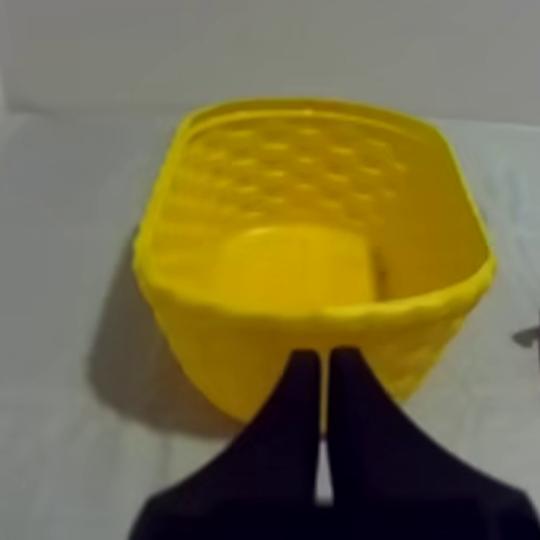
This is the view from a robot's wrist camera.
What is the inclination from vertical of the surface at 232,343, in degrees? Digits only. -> 7
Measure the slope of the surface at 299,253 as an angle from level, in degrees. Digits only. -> 2
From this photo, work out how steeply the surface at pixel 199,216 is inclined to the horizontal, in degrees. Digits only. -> 78
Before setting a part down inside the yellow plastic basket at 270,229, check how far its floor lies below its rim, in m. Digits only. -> 0.11
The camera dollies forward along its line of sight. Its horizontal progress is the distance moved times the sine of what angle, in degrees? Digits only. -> 50
